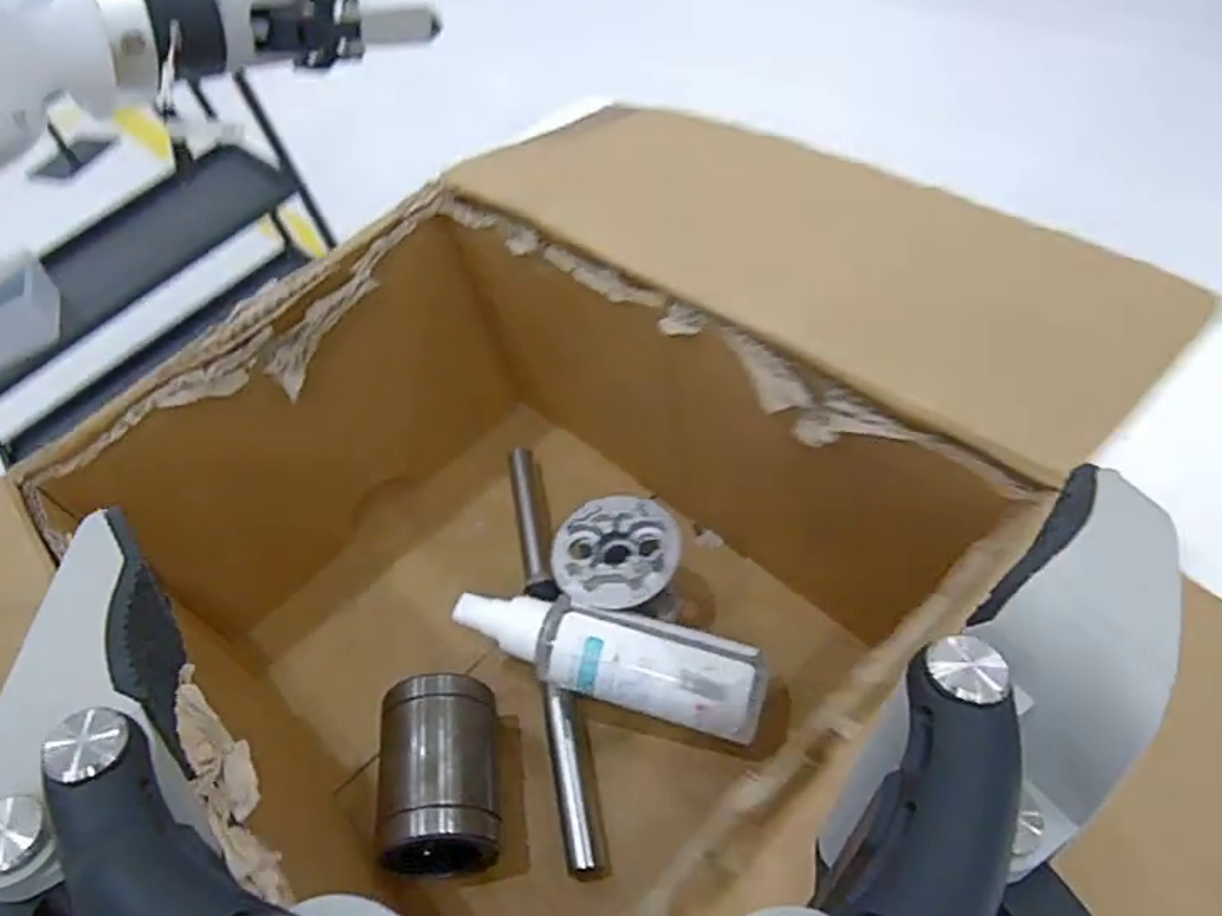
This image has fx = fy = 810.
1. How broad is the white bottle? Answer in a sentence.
I'd estimate 1.5 inches.
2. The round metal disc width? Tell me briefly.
2.4 inches or so.
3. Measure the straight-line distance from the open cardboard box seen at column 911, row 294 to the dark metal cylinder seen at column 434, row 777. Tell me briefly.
Approximately 10.1 inches.
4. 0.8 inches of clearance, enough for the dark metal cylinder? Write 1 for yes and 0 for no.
0
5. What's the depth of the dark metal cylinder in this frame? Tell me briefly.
About 12.8 inches from the camera.
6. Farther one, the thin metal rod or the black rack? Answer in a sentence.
The black rack sits farther back.
